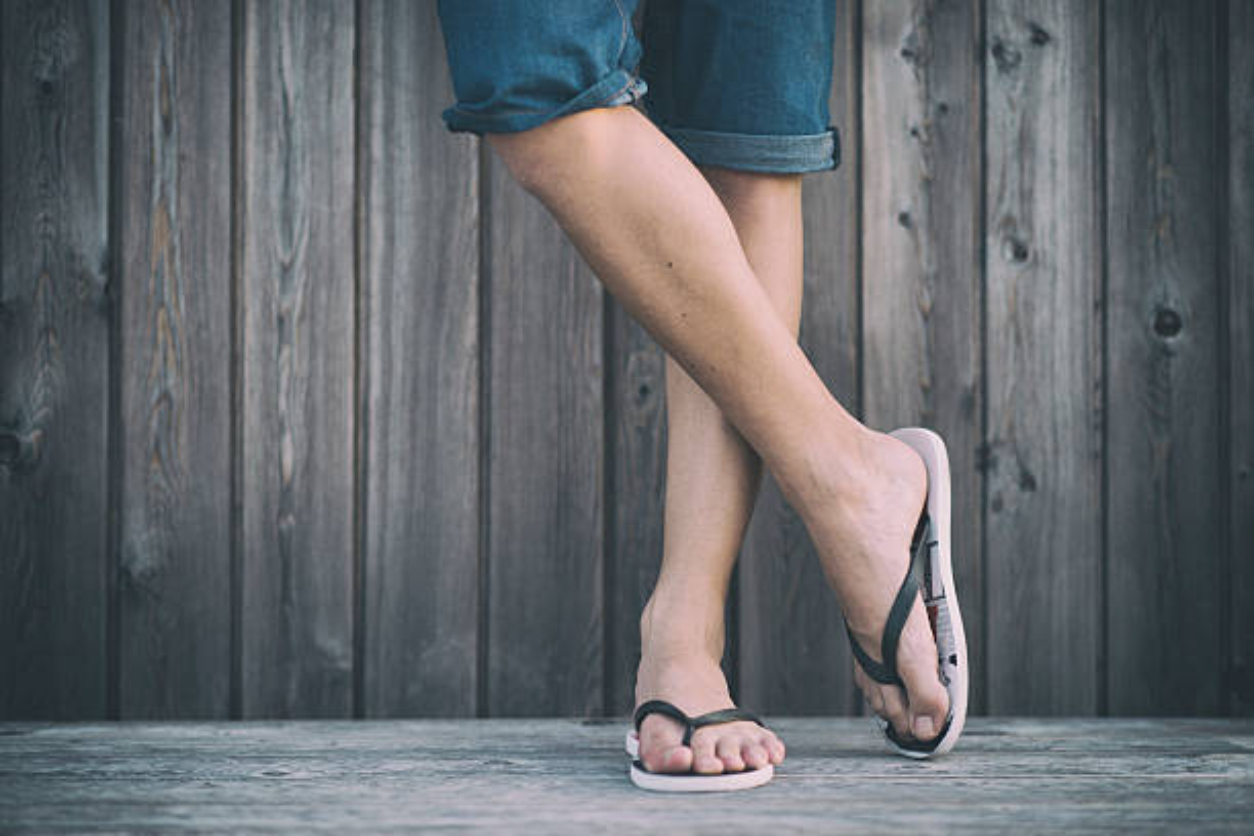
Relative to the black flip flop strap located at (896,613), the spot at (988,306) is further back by 0.40 m.
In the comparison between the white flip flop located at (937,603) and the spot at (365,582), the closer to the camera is the white flip flop located at (937,603).
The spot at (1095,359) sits 1.60 m from the camera.
